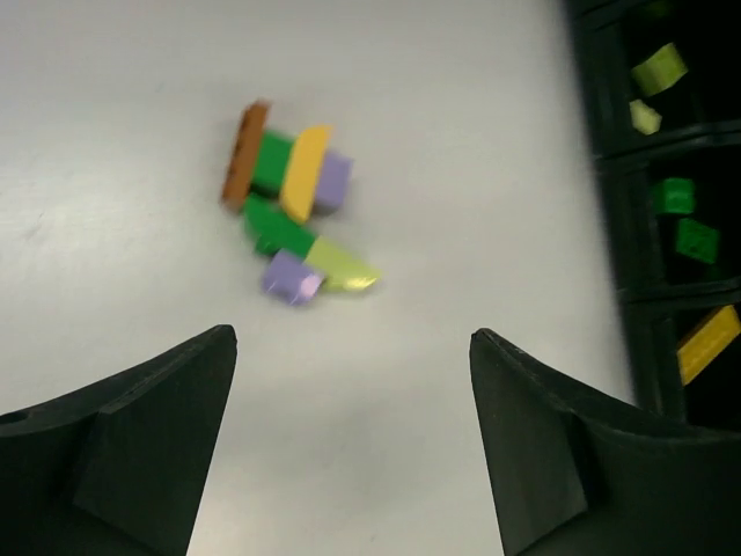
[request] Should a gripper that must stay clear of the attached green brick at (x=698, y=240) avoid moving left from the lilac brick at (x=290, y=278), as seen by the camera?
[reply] No.
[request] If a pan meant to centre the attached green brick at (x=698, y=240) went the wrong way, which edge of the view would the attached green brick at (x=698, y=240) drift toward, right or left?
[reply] Right.
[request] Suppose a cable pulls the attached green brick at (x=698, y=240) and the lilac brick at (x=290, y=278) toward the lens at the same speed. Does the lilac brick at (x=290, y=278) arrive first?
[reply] Yes.
